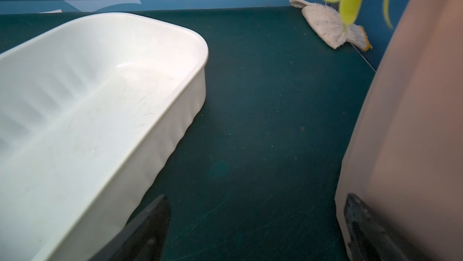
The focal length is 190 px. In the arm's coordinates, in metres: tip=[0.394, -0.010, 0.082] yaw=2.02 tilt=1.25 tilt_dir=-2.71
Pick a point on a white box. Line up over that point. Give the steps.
White box: pixel (188, 32)
Going straight down, the gripper lands at: (254, 246)
Offset right in the image ≈ -0.083 m
Offset up in the image ≈ 0.179 m
Image right, in the arm's axes = (cos(yaw), sin(yaw)) = (cos(2.02), sin(2.02)) = (-0.434, 0.901)
Image up, in the arm's axes = (-sin(yaw), cos(yaw)) = (-0.901, -0.434)
Move = offset right * image right + offset up * image up = -0.083 * (-0.434, 0.901) + 0.179 * (-0.901, -0.434) = (-0.125, -0.152) m
Goal = tip + move = (0.394, -0.010) + (-0.125, -0.152) = (0.269, -0.162) m
Distance to move = sqrt((-0.125)^2 + (-0.152)^2) = 0.197 m
Lined up before the move (within 0.02 m)? 0.197 >= 0.02, so no
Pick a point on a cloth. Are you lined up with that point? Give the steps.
Cloth: pixel (329, 24)
Going straight down, the gripper lands at: (254, 246)
Offset right in the image ≈ 0.139 m
Offset up in the image ≈ 0.325 m
Image right, in the arm's axes = (cos(yaw), sin(yaw)) = (cos(2.02), sin(2.02)) = (-0.434, 0.901)
Image up, in the arm's axes = (-sin(yaw), cos(yaw)) = (-0.901, -0.434)
Move = offset right * image right + offset up * image up = 0.139 * (-0.434, 0.901) + 0.325 * (-0.901, -0.434) = (-0.353, -0.016) m
Goal = tip + move = (0.394, -0.010) + (-0.353, -0.016) = (0.041, -0.026) m
Distance to move = sqrt((-0.353)^2 + (-0.016)^2) = 0.353 m
Lined up (within 0.02 m)? 0.353 >= 0.02, so no
